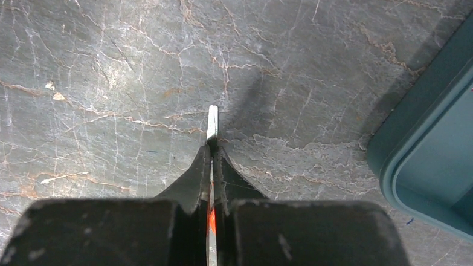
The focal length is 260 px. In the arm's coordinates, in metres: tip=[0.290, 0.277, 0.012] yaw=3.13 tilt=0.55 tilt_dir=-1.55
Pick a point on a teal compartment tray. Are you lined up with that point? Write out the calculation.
Teal compartment tray: pixel (431, 197)
Going straight down, the gripper lands at: (212, 148)
Error right in the image ~ 0.132 m
Error up in the image ~ -0.030 m
Image right, in the arm's axes = (cos(yaw), sin(yaw)) = (cos(3.13), sin(3.13)) = (-1.000, 0.012)
Image up, in the arm's axes = (-sin(yaw), cos(yaw)) = (-0.012, -1.000)
Move = error right * image right + error up * image up = 0.132 * (-1.000, 0.012) + (-0.030) * (-0.012, -1.000) = (-0.132, 0.032) m
Goal = tip + move = (0.290, 0.277) + (-0.132, 0.032) = (0.158, 0.309) m
Distance to move = sqrt((-0.132)**2 + 0.032**2) = 0.136 m
Lined up (within 0.02 m)? 0.136 >= 0.02, so no
